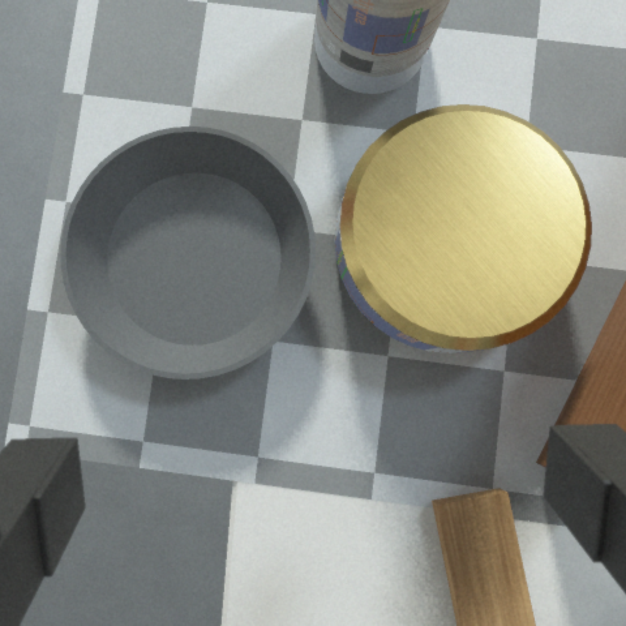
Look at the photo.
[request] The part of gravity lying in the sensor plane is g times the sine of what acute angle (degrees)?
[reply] 6
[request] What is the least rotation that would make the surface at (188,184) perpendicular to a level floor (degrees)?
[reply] 90
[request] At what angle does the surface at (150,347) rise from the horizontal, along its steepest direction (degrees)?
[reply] 54
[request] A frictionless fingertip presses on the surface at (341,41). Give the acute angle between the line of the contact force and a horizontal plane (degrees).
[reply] 0
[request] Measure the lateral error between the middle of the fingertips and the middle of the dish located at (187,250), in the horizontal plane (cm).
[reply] 8
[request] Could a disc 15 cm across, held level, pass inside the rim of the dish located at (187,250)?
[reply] Nope.
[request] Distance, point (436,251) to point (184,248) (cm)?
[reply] 9
